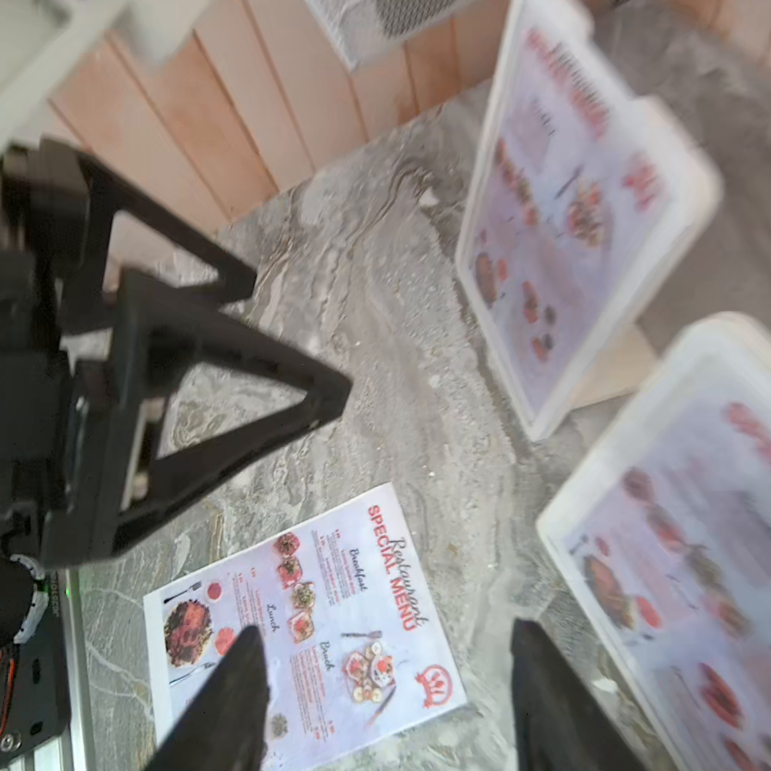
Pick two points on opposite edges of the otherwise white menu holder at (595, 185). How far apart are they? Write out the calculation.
True size ≈ 21.2 cm
Edge pixels: (539, 440), (620, 77)
Size in pixels = √((620 - 539)² + (440 - 77)²) = 372 px
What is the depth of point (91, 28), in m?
0.11
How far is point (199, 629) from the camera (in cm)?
37.3
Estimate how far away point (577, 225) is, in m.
0.27
